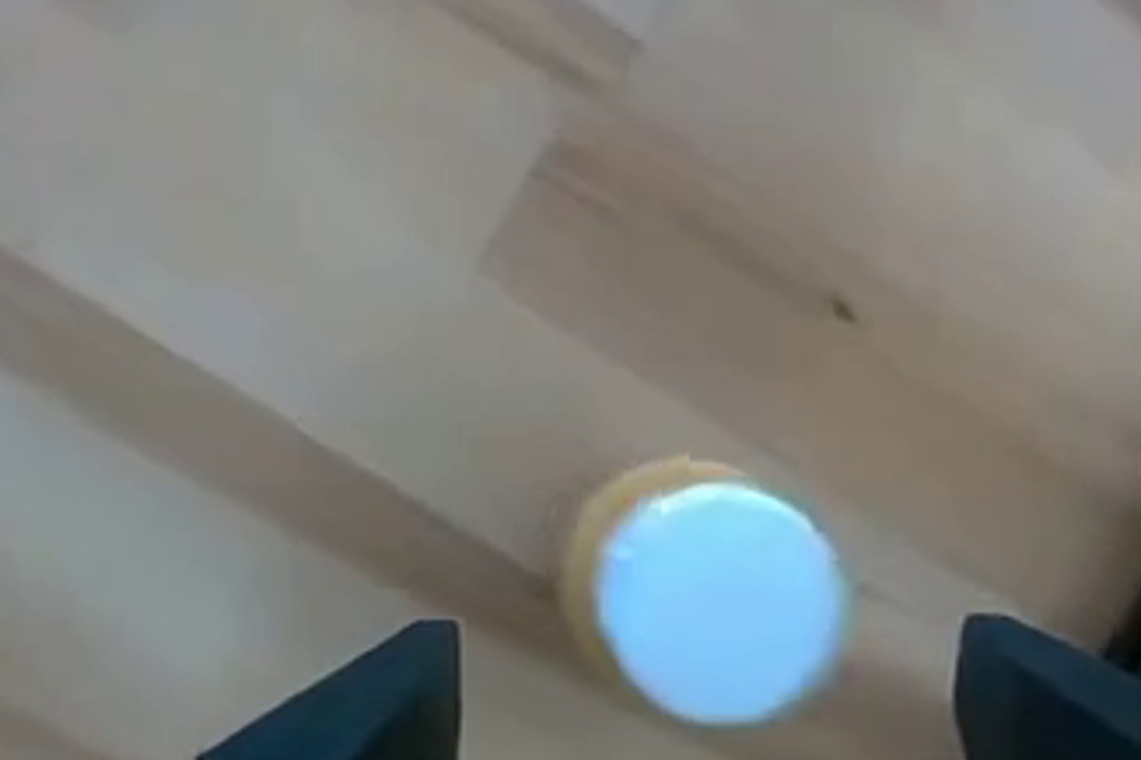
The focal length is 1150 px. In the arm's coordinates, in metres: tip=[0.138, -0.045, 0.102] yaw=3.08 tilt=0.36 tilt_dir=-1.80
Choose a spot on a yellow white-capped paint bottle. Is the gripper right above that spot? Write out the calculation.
Yellow white-capped paint bottle: pixel (705, 593)
Spot straight below the gripper: (711, 649)
Gap right in the image ~ -0.001 m
Gap up in the image ~ 0.006 m
Image right, in the arm's axes = (cos(yaw), sin(yaw)) = (cos(3.08), sin(3.08)) = (-0.998, 0.062)
Image up, in the arm's axes = (-sin(yaw), cos(yaw)) = (-0.062, -0.998)
Move = gap right * image right + gap up * image up = -0.001 * (-0.998, 0.062) + 0.006 * (-0.062, -0.998) = (0.001, -0.006) m
Goal = tip + move = (0.138, -0.045) + (0.001, -0.006) = (0.139, -0.051) m
Distance to move = sqrt(0.001**2 + (-0.006)**2) = 0.006 m
Lined up (within 0.02 m)? 0.006 < 0.02, so yes
